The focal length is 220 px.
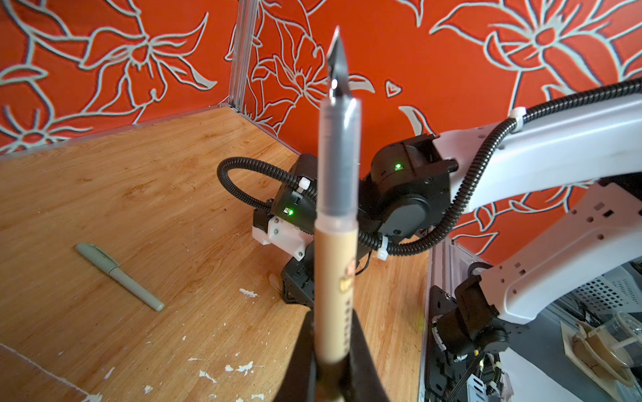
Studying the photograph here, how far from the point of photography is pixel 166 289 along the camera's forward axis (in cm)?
31.0

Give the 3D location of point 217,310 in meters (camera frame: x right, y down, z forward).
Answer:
(-0.154, 0.154, 0.316)

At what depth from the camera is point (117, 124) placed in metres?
0.492

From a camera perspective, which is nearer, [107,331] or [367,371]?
[367,371]

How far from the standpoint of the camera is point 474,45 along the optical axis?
1.522 feet

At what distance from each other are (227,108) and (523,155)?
2.349 feet

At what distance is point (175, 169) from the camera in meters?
0.456

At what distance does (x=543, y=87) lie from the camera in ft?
1.474

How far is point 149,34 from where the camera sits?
1.493ft

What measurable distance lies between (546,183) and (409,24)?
17.99 inches

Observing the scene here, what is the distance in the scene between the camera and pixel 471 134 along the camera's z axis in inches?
8.16

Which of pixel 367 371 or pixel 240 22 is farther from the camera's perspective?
pixel 240 22

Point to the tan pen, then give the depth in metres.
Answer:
(335, 262), 0.061 metres

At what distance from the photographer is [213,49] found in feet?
1.970

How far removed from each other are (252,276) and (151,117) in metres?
0.464

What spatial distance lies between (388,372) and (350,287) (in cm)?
37.5

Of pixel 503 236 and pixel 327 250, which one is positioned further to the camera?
pixel 503 236

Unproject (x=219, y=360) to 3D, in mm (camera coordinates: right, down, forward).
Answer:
(-134, 196, 281)
